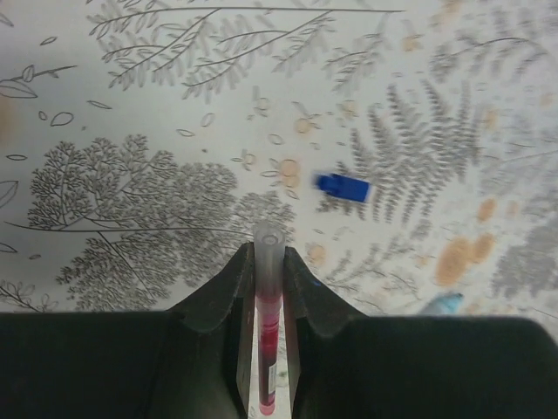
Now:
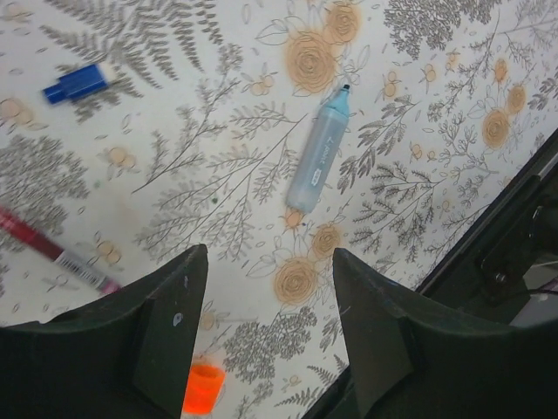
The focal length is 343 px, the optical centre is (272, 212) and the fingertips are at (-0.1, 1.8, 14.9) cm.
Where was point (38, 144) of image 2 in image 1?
[280, 208]
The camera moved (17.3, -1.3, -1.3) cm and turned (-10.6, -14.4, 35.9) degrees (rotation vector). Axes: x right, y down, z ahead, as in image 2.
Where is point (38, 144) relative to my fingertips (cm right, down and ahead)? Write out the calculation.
Match in image 1: (280, 208)
Lens distortion: small
Corrected for the turn = (280, 208) rotated by (10.6, 14.4, -35.9) degrees = (340, 115)
Shift in x = 340 - 38 = 302 px
Pixels from centre = 340 - 272 = 68 px
Depth = (focal length × move right - pixels from centre × move ahead) / shift = (343 × 17.3 - 68 × (-1.3)) / 302 = (5933.9 - (-88.4)) / 302 = 6022.3 / 302 = 19.9 cm
Right of the camera = (x - centre x) × depth / focal length = (38 - 272) × 19.9 / 343 = -13.6 cm
Down from the camera = (y - centre y) × depth / focal length = (144 - 212) × 19.9 / 343 = -3.9 cm
Offset = (right, down, depth) - fingertips = (-13.6, -3.9, 19.9) - (-0.1, 1.8, 14.9) = (-13.5, -5.7, 5.0) cm
Would the fingertips close on that exact spot? no
